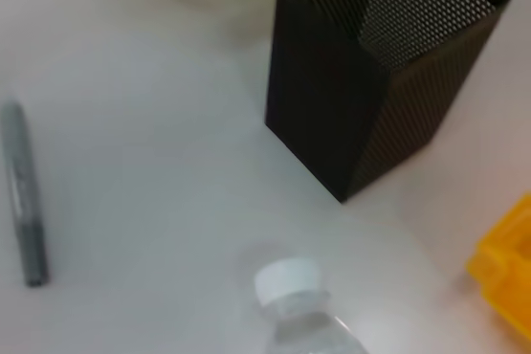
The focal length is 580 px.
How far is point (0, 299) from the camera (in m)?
0.299
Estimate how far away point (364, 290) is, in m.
0.301
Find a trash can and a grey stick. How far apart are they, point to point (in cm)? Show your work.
Trash can: pixel (508, 261), depth: about 24.1 cm
Grey stick: pixel (23, 203), depth: about 31.2 cm
Gap across the image: about 22.7 cm
Depth gap = 31.2 - 24.1 = 7.1 cm
Total distance = sqrt(gap across the image^2 + depth gap^2) = sqrt(22.7^2 + 7.1^2) = 23.8 cm
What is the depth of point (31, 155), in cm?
33.5
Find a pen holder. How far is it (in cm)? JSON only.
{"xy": [378, 69], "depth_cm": 22.9}
